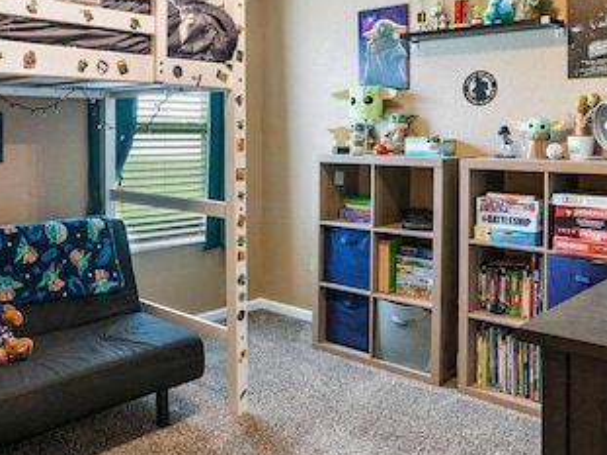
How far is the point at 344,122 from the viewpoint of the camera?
13.1 ft

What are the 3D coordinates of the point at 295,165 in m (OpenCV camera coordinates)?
(-0.07, -0.44, 4.24)

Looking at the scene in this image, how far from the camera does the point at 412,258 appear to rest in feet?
11.4

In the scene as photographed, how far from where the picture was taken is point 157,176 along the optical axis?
12.4 feet

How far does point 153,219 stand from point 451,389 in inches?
77.3

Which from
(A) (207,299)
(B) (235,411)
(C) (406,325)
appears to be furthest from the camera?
(A) (207,299)

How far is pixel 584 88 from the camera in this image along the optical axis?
10.3 feet

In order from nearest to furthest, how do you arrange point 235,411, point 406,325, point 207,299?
point 235,411, point 406,325, point 207,299

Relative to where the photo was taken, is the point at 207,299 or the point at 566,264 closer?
the point at 566,264

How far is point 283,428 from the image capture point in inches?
109

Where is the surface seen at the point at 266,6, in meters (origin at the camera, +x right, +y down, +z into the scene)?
(-0.27, -1.58, 4.27)

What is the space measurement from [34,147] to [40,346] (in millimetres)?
1135

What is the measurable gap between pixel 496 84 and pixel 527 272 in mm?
1000

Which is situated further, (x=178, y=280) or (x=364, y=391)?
(x=178, y=280)

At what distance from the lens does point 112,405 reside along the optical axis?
2.46 m

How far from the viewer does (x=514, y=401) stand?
10.3 ft

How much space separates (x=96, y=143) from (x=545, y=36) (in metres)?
2.45

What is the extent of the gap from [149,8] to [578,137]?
204cm

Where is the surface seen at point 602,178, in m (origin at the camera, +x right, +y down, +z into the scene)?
(1.40, -0.25, 3.14)

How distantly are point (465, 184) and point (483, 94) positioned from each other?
0.59 m

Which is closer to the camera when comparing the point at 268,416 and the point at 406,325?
the point at 268,416

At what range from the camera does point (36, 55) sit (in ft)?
6.35

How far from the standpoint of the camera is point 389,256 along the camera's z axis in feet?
11.6
